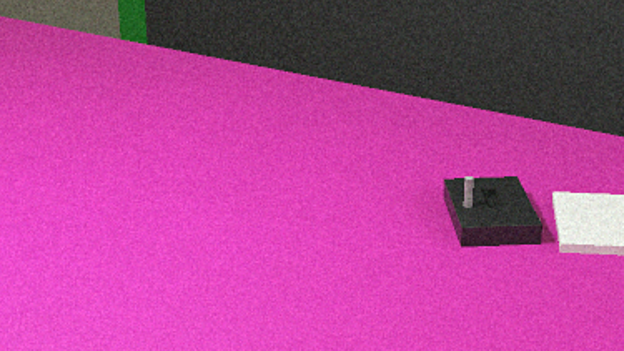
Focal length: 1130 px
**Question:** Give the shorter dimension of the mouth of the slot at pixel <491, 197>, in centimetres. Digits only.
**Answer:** 1

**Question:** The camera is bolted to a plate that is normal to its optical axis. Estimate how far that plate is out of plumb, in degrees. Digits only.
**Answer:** 25

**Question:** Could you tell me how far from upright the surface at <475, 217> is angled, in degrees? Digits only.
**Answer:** 90

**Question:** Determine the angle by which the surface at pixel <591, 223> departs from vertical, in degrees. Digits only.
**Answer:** 90

